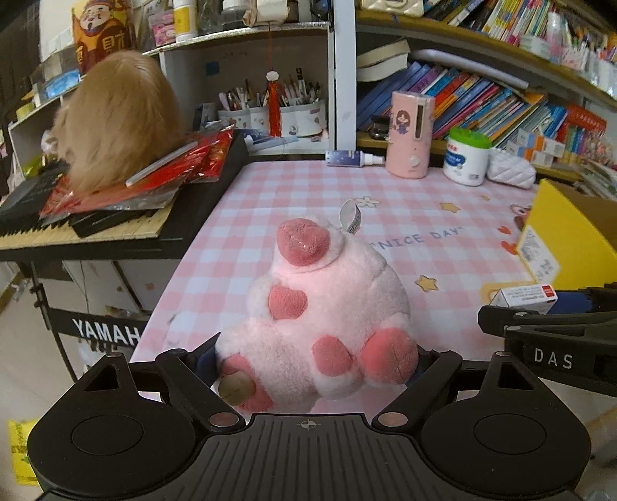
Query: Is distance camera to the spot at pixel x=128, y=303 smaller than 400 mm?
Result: Nope
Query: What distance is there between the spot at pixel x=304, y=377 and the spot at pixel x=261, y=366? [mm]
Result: 16
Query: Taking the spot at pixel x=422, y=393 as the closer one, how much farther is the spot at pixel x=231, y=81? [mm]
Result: 650
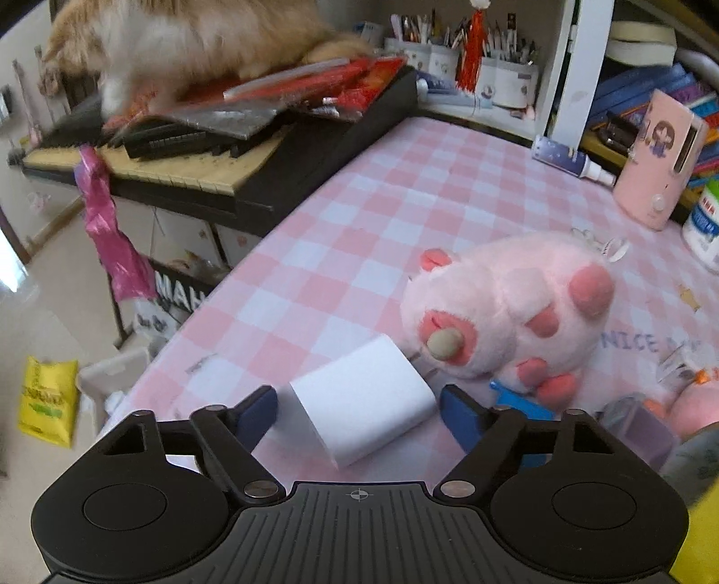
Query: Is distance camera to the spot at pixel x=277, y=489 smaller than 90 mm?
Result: Yep
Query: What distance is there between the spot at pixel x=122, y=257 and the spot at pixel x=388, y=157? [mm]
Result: 421
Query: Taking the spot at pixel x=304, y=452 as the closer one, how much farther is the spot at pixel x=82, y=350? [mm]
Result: 857
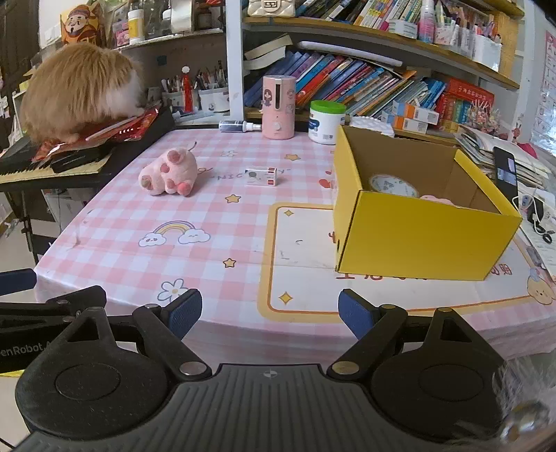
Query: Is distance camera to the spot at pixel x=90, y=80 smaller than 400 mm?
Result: Nope
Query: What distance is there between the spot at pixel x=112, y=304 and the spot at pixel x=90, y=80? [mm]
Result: 621
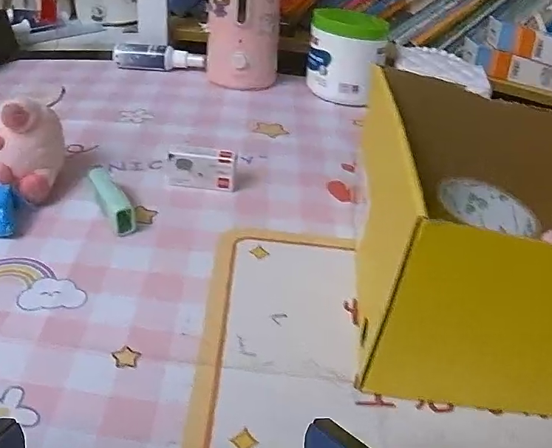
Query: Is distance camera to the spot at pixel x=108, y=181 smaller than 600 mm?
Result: Yep
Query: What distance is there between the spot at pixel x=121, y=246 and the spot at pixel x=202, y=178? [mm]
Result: 100
